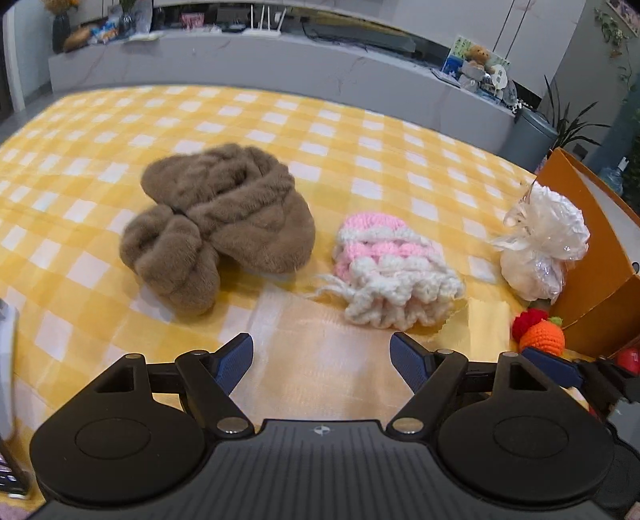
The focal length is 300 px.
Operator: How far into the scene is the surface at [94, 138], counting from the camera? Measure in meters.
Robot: Close to 0.263 m.
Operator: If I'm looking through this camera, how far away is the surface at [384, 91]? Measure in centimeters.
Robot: Somewhere near 131.3 cm.
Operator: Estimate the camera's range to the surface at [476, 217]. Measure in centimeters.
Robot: About 30.1 cm.
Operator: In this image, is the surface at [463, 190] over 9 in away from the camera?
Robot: Yes.
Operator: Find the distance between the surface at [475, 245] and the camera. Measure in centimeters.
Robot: 27.1 cm.
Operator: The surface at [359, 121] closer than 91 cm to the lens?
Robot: Yes.
